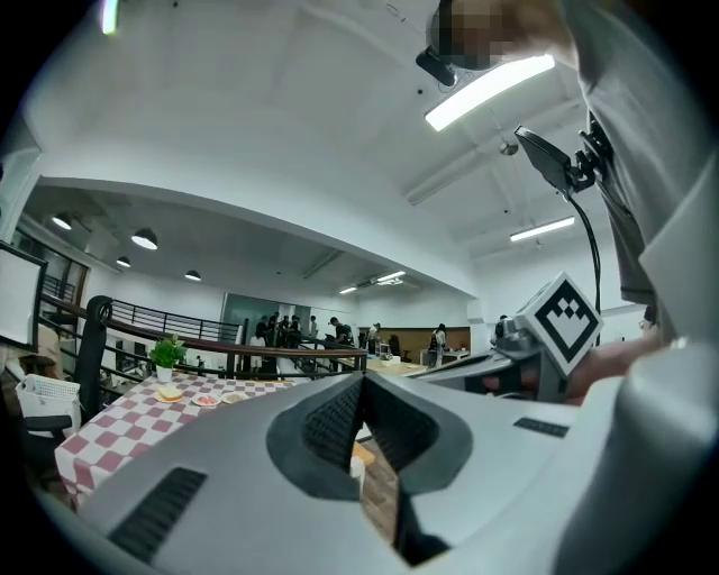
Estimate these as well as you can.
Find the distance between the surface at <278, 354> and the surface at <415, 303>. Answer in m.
approx. 5.12 m
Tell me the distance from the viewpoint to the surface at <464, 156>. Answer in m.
approx. 1.76 m
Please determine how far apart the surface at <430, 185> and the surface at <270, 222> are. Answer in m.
approx. 2.44 m
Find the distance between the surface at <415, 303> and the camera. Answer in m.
approx. 5.71 m
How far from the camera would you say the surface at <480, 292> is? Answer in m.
approx. 3.93 m
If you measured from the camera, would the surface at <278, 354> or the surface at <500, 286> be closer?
the surface at <278, 354>
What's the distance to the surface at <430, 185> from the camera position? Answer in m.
approx. 2.39 m
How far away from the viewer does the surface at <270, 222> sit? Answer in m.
approx. 1.49 m
